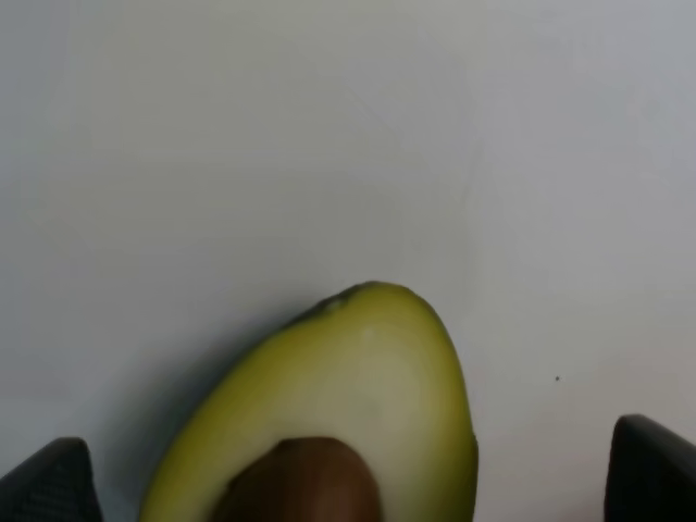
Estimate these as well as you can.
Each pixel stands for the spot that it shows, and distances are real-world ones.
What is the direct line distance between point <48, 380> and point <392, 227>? 8.1 cm
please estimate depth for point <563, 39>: 13.7 cm
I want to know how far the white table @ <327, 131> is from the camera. 13.4 cm
